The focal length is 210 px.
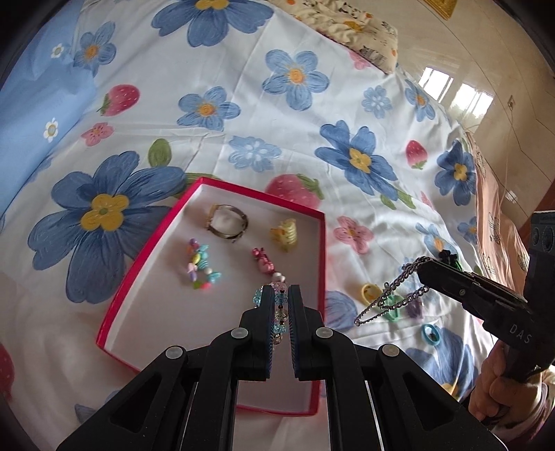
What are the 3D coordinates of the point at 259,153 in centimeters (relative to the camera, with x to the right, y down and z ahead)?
(-4.3, -17.2, 42.1)

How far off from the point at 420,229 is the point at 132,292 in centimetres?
60.1

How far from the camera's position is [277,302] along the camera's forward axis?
0.118 metres

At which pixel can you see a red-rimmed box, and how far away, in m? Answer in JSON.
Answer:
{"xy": [320, 250], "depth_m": 0.292}

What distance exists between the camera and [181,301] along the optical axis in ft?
0.679

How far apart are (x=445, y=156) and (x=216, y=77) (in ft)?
2.734

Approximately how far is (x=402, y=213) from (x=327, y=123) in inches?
11.94

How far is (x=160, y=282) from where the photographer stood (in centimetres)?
21.3

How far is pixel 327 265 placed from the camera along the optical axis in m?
0.298

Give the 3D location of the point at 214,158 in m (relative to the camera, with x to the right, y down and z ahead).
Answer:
(-0.127, -0.152, 0.380)

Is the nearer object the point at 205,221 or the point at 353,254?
the point at 205,221

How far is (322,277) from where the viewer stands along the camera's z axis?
0.835ft

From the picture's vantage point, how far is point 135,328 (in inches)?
6.64

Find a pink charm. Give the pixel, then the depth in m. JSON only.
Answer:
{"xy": [263, 261], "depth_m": 0.259}

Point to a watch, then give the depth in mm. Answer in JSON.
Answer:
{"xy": [227, 222], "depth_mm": 299}

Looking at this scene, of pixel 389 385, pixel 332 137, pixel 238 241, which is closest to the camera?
pixel 389 385

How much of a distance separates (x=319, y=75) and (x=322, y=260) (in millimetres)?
463

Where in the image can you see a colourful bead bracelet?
(201,265)

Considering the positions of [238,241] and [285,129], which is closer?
[238,241]

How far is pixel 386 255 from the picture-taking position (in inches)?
13.88

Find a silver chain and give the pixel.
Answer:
(392, 295)

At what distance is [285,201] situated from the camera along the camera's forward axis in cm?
33.2
